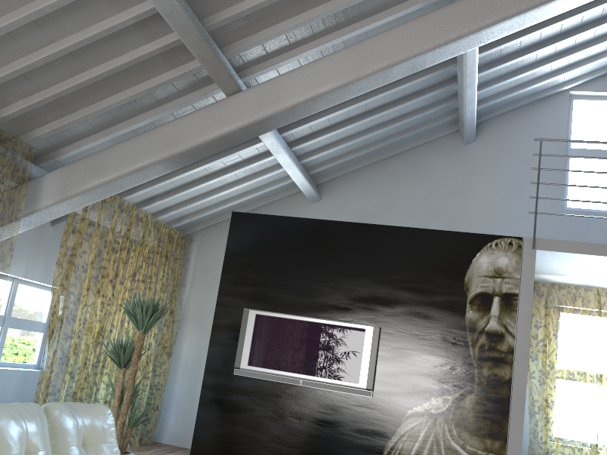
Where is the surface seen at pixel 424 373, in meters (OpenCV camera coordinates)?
(1.08, 1.31, 6.09)

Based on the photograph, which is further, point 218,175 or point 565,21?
point 218,175

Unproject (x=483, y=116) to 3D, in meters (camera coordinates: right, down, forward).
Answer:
(2.16, -1.34, 8.16)

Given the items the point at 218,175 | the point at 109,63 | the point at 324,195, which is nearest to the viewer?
the point at 109,63

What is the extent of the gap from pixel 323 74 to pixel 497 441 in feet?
11.2

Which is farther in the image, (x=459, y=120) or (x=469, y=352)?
(x=459, y=120)

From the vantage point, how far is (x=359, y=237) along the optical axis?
652cm

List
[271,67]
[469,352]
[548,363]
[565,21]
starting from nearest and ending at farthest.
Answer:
[271,67] < [469,352] < [565,21] < [548,363]

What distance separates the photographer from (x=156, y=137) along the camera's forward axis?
5.45m

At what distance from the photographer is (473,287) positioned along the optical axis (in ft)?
20.2

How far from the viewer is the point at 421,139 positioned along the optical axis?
325 inches

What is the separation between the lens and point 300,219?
6.70 meters

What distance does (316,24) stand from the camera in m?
5.34

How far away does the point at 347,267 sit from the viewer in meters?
6.48

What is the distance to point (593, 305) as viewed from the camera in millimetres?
12518

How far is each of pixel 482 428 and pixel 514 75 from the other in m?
3.74

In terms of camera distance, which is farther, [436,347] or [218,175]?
[218,175]

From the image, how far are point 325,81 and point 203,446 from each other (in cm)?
361

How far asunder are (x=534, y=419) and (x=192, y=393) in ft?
21.0

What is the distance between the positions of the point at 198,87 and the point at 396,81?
2.10 meters

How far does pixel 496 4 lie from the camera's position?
5.05 m

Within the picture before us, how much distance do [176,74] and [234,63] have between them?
51 cm

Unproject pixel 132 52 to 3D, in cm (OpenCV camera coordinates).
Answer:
(-127, -130, 490)
